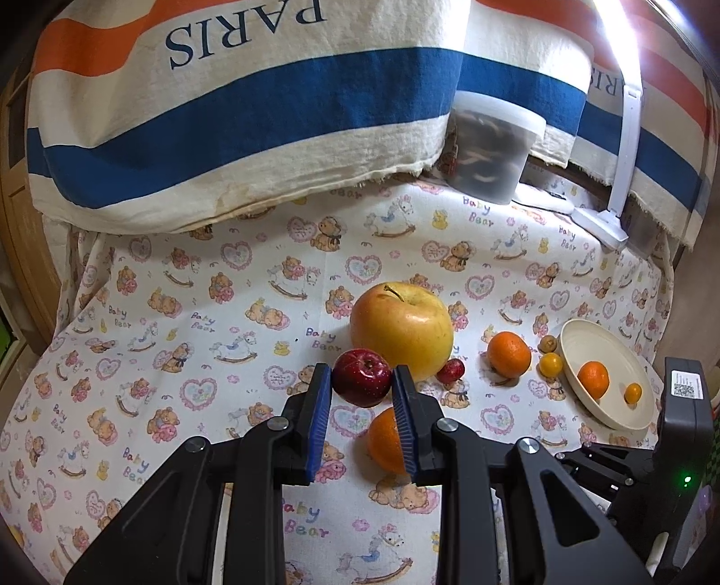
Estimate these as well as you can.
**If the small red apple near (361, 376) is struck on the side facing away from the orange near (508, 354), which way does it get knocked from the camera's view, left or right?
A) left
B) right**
B

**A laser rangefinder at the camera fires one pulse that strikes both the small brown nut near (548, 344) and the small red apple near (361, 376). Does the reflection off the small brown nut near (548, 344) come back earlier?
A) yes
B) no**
B

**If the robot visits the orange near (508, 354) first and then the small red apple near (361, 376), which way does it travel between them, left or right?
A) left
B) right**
A

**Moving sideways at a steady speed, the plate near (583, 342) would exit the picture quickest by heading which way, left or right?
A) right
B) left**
A

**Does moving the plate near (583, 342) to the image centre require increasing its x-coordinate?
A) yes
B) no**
B

